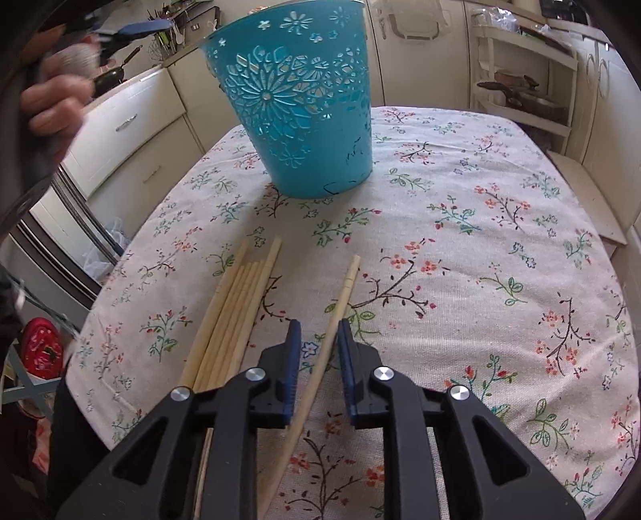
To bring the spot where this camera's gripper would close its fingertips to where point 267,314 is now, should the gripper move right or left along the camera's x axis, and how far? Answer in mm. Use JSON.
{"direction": "left", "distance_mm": 33}

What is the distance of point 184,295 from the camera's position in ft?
0.562

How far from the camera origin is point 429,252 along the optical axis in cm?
14.8

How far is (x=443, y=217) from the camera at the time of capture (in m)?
0.163

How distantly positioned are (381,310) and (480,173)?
17.1 cm

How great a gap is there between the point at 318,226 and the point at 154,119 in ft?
4.366

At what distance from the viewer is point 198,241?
0.681 ft

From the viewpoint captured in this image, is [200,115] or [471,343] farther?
[200,115]

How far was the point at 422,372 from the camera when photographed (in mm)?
105

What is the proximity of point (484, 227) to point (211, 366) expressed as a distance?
0.205m

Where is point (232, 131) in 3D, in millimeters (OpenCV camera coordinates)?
(-159, -247, 376)

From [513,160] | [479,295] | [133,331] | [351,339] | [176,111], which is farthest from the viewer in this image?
[176,111]

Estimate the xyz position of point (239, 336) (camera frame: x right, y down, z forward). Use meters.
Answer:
(-0.049, 0.041, 0.138)

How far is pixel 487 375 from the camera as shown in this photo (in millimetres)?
93

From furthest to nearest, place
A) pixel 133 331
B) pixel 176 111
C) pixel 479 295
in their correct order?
pixel 176 111, pixel 133 331, pixel 479 295

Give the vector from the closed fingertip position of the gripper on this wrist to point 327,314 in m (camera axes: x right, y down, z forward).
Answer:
(0.003, -0.010, 0.009)

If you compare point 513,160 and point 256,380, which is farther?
point 513,160

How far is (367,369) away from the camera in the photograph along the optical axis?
0.081 m

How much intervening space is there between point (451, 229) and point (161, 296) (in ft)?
0.760

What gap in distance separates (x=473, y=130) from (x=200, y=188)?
0.358 m

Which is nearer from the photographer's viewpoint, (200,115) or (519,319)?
(519,319)

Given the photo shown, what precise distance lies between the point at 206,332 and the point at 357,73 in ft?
0.673

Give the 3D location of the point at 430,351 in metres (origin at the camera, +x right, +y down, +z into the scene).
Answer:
(0.055, 0.042, 0.110)

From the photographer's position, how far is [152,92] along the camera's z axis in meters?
0.789

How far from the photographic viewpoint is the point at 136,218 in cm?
96.4

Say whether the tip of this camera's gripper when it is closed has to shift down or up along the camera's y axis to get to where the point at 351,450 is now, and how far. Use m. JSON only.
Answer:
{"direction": "down", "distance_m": 0.047}

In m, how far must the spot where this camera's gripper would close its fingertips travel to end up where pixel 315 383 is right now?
0.027
